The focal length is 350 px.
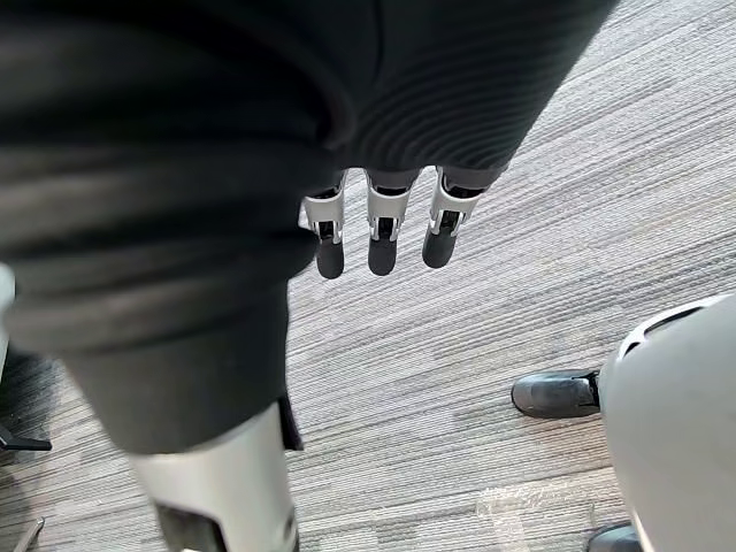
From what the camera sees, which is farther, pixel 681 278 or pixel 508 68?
pixel 681 278

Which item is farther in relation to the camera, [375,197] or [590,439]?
[590,439]

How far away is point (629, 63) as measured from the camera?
0.55 m

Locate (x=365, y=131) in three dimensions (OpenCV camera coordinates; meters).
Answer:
(0.001, -0.031, 0.067)

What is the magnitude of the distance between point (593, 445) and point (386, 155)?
1.851 ft

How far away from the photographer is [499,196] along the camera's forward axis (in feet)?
1.96

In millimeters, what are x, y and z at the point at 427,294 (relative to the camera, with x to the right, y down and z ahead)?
(123, 8, 619)

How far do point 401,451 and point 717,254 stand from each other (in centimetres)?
53.5

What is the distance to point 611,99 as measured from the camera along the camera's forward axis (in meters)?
0.56

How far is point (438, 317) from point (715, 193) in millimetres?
422

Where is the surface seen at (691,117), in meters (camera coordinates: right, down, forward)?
(0.495, -0.257, 0.503)

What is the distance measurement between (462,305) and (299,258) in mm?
561

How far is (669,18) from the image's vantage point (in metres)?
0.54

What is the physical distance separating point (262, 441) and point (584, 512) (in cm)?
58.2

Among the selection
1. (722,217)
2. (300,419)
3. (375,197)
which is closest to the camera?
(375,197)

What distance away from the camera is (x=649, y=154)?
516 millimetres

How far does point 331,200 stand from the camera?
13.2 cm

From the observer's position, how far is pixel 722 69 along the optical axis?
49.5 cm

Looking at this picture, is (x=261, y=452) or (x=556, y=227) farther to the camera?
(x=556, y=227)

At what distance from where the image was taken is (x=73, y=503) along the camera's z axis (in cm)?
95.5

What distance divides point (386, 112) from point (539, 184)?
60.9 cm

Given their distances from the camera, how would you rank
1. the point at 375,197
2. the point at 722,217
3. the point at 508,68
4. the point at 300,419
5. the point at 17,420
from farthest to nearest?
the point at 17,420
the point at 300,419
the point at 722,217
the point at 375,197
the point at 508,68

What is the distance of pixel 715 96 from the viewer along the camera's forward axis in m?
0.49
